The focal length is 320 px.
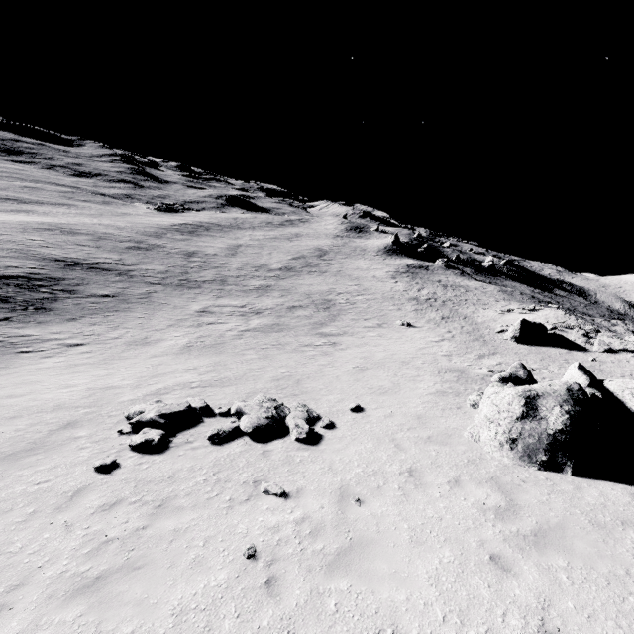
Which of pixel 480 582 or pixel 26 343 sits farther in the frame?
pixel 26 343

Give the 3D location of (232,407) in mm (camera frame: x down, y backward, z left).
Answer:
(3337, -11672, 3119)

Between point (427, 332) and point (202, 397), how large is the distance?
23.9 m

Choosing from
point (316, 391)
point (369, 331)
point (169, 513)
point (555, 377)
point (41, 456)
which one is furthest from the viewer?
point (369, 331)

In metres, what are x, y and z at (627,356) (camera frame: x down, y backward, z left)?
(3.14, -25.44, -24.92)

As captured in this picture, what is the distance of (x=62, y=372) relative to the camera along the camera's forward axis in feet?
50.4

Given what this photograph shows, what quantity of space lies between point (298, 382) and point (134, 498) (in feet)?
29.8

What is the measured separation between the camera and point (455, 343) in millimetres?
28062

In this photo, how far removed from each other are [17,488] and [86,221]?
227 ft

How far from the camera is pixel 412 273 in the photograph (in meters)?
63.1

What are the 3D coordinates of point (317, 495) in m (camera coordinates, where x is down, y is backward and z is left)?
(4.34, -7.69, -0.01)

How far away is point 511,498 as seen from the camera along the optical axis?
25.5 feet

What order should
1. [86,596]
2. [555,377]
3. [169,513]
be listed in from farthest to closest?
1. [555,377]
2. [169,513]
3. [86,596]

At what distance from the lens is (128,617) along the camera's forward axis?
4.79m

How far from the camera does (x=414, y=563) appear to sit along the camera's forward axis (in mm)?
5859

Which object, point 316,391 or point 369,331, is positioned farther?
point 369,331

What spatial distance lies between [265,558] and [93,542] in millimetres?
3418

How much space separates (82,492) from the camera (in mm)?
7566

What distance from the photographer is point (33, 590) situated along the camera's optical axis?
205 inches

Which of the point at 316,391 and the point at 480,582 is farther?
the point at 316,391

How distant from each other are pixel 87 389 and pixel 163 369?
11.4 feet

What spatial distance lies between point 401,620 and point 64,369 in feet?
58.7

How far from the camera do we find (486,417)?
1072 cm
